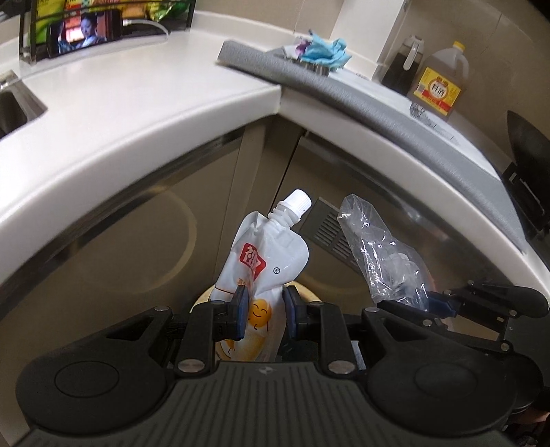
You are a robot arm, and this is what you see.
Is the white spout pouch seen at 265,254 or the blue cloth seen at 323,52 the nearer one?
The white spout pouch, it seems.
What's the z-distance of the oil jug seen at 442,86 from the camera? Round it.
Estimated at 50 cm.
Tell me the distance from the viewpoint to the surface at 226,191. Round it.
Roughly 36 cm from the viewpoint.
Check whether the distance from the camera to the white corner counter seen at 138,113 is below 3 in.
nope
